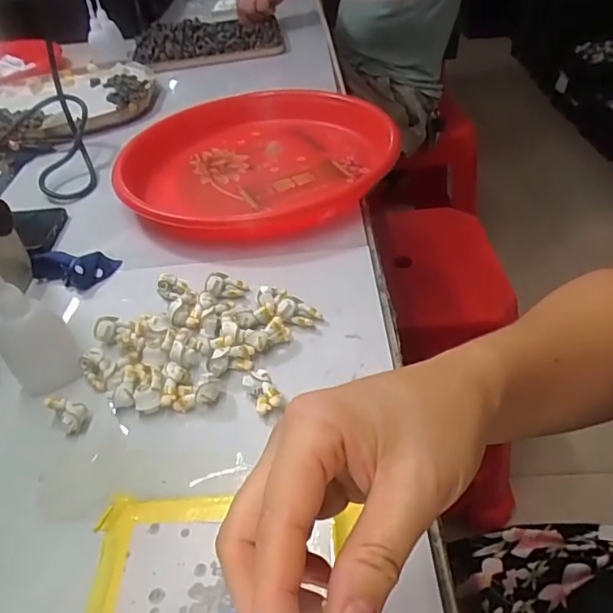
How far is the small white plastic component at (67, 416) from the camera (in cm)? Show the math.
Endpoints: (51, 396), (79, 434)
Physical size ≈ 3.1 cm
Size in the image = sqrt((79 - 51)^2 + (434 - 396)^2) = 47 px
Focal length ≈ 540 px
Depth = focal length * physical size / size in the image = 540 * 3.1 / 47 = 35.6 cm
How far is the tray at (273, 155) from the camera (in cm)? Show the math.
Endpoints: (112, 184), (400, 147)
Physical size ≈ 31.0 cm
Size in the image = sqrt((400 - 112)^2 + (184 - 147)^2) = 290 px
Depth = focal length * physical size / size in the image = 540 * 31.0 / 290 = 57.7 cm
